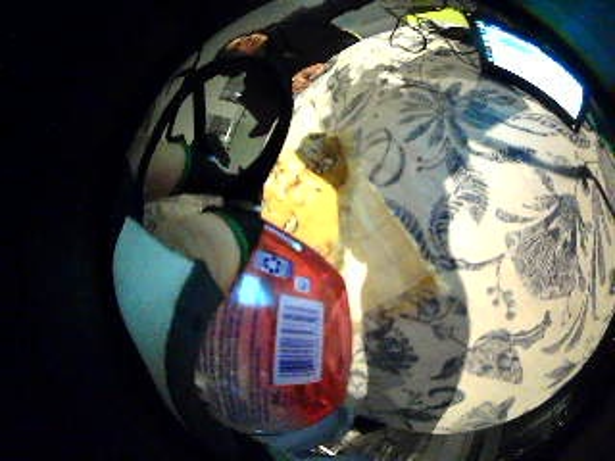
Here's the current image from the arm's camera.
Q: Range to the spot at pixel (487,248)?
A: about 89 millimeters
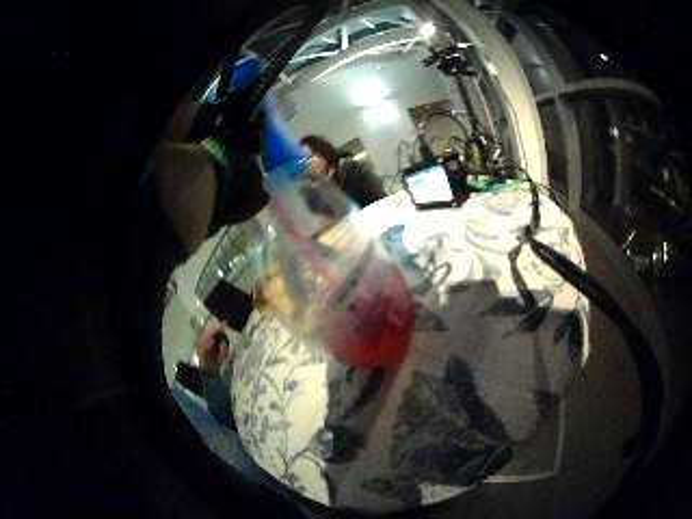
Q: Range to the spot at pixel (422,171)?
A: about 316 millimeters
